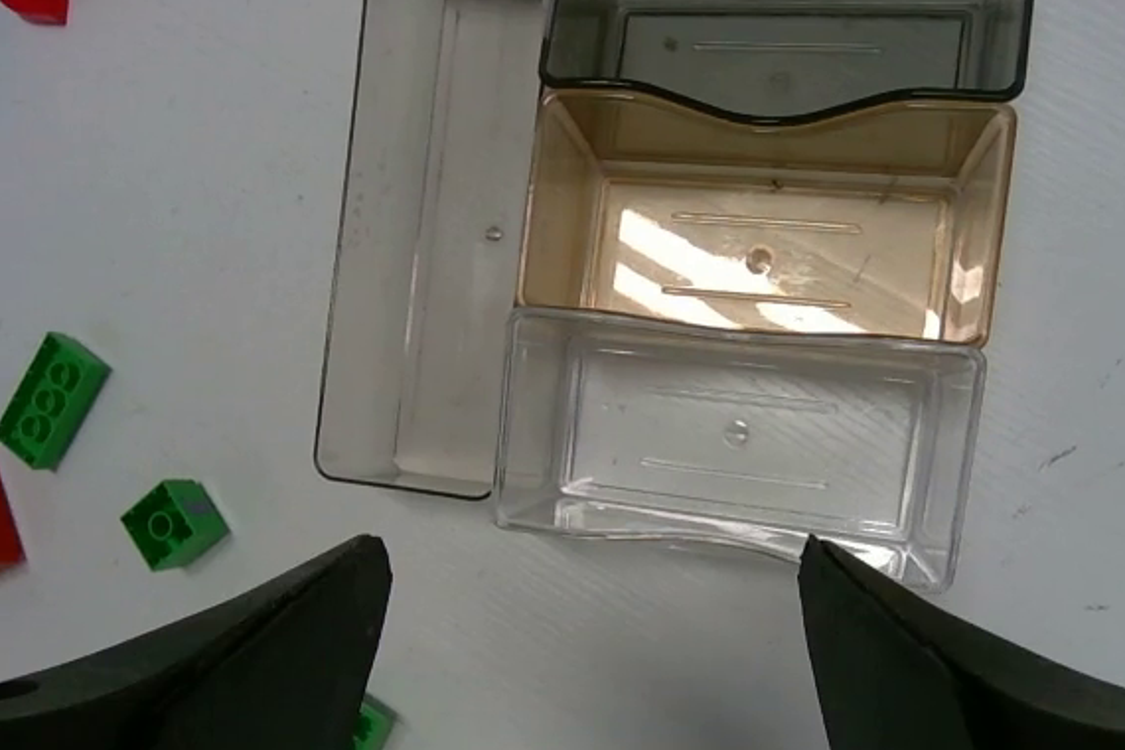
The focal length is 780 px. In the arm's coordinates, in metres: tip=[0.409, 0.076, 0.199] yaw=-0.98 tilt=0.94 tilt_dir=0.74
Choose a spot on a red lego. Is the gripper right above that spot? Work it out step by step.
Red lego: pixel (8, 551)
Going straight down, the gripper lands at: (698, 524)
Offset right in the image ≈ -0.356 m
Offset up in the image ≈ -0.020 m
Image right, in the arm's axes = (cos(yaw), sin(yaw)) = (cos(-0.98), sin(-0.98)) = (0.557, -0.830)
Image up, in the arm's axes = (-sin(yaw), cos(yaw)) = (0.830, 0.557)
Move = offset right × image right + offset up × image up = -0.356 × (0.557, -0.830) + (-0.020) × (0.830, 0.557) = (-0.215, 0.284) m
Goal = tip + move = (0.409, 0.076) + (-0.215, 0.284) = (0.194, 0.360) m
Distance to move = √((-0.215)² + 0.284²) = 0.356 m
Lined up (within 0.02 m)? 0.356 ≥ 0.02, so no
